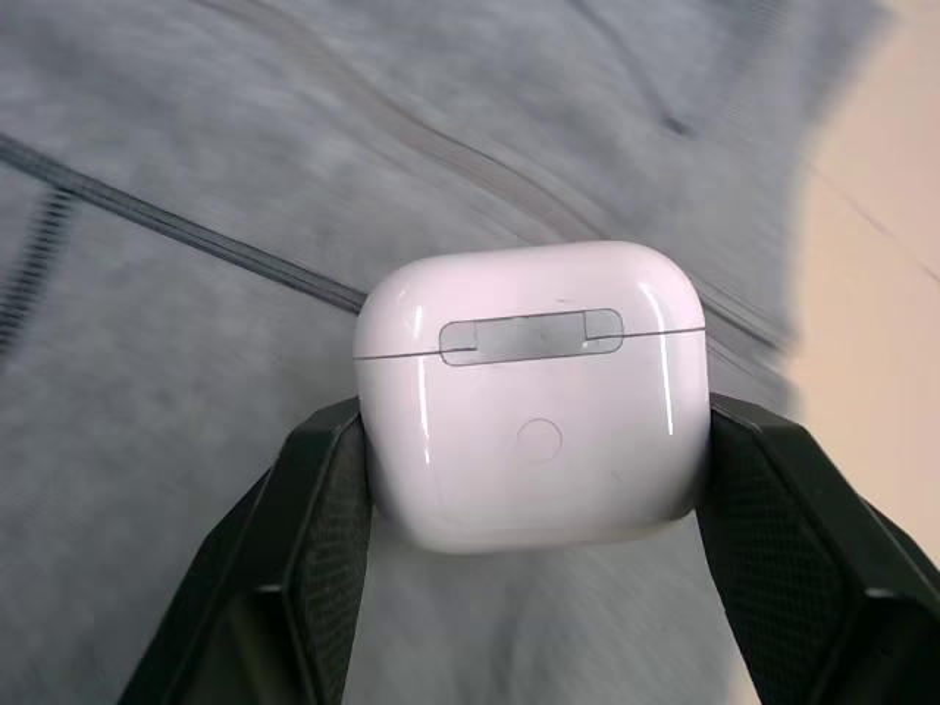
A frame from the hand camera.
Width-wise, the small white earbud case @ <533, 378> comes in at 2.0 in.
